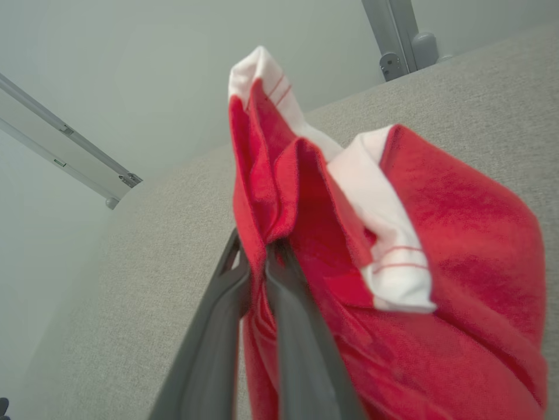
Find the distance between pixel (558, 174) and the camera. Somewhere near 0.184 meters.
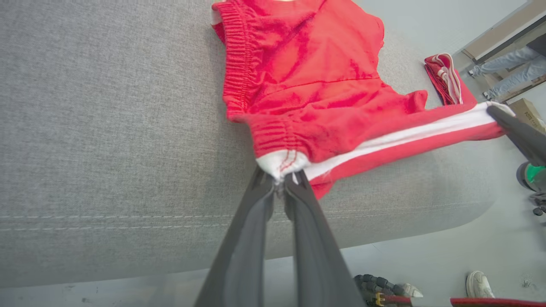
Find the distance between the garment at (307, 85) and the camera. Somewhere near 0.204 meters.
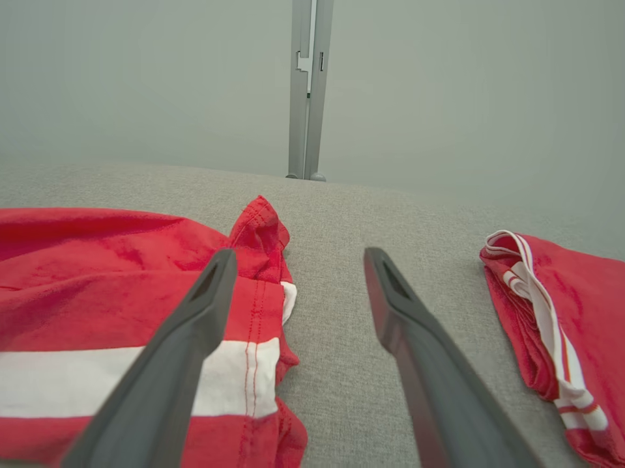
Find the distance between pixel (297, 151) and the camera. Somewhere near 0.764 meters.
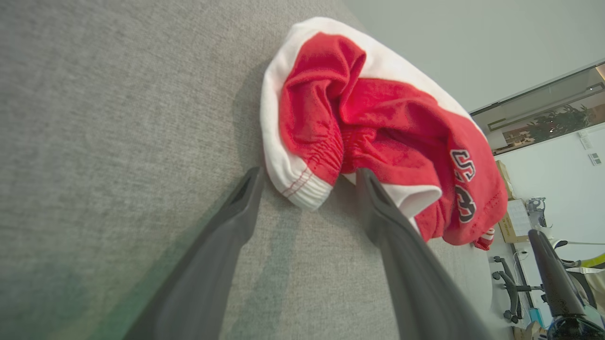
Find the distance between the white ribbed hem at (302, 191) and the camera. Somewhere near 0.100 meters.
